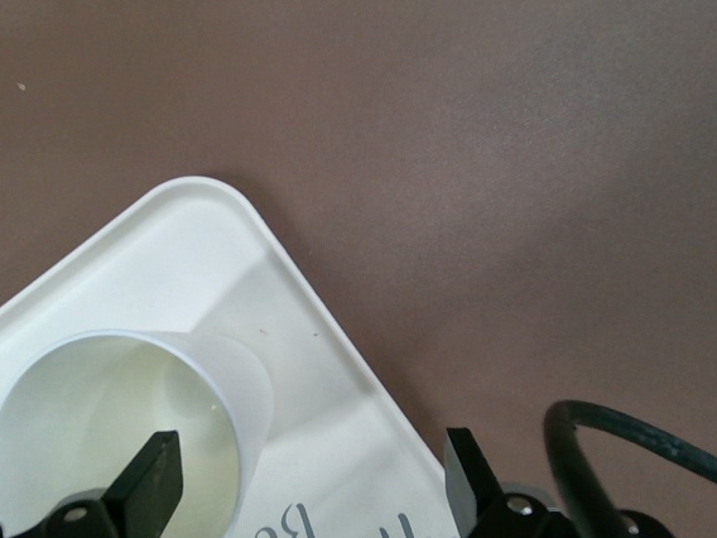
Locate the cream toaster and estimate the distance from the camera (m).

Can't see any cream toaster

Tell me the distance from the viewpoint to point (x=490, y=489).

0.117 m

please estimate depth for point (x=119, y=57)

0.226 m

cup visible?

Yep

